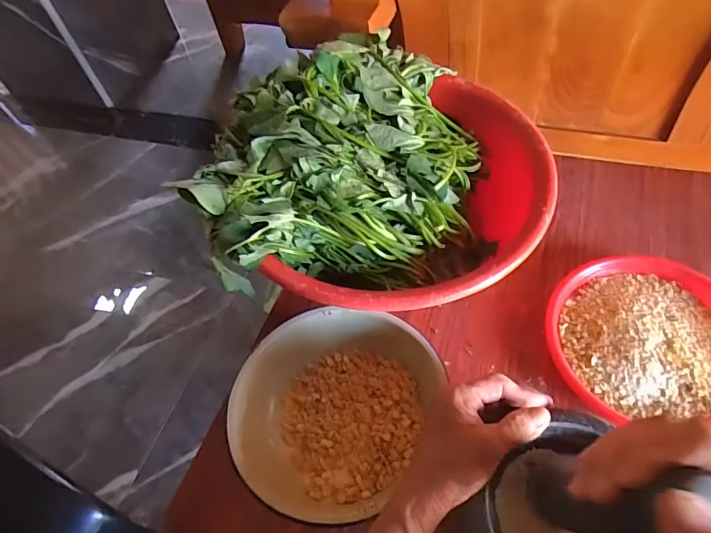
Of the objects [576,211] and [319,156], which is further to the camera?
[576,211]

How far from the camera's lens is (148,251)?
118.8 centimetres

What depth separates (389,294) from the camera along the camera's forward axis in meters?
0.410

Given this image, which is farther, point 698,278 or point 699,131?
point 699,131

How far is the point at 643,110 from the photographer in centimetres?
76.6

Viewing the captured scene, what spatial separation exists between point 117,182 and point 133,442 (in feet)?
2.385

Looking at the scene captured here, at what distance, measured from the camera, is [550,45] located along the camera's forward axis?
730mm

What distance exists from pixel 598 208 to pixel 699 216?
0.117m

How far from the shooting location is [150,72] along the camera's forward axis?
5.412ft

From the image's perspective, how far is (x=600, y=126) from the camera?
0.801 m

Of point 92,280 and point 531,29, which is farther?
point 92,280

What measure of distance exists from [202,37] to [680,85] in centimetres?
149.8

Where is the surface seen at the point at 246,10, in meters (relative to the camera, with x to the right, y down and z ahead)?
(-0.365, -0.866, 1.613)

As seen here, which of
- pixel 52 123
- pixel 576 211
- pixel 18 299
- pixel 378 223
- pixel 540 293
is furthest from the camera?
pixel 52 123

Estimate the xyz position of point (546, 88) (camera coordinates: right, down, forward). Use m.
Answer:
(0.334, -0.310, 0.791)

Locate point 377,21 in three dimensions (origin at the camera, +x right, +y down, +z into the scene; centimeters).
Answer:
(3.2, -34.6, 66.1)

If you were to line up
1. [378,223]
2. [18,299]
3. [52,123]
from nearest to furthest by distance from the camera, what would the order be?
[378,223] → [18,299] → [52,123]

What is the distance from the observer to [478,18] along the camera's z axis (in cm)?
71.3

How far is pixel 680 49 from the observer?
2.198ft

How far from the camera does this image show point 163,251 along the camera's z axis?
121.1 cm

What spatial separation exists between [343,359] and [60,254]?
929mm

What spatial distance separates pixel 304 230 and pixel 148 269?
86.0 cm

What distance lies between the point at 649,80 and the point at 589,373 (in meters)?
0.570
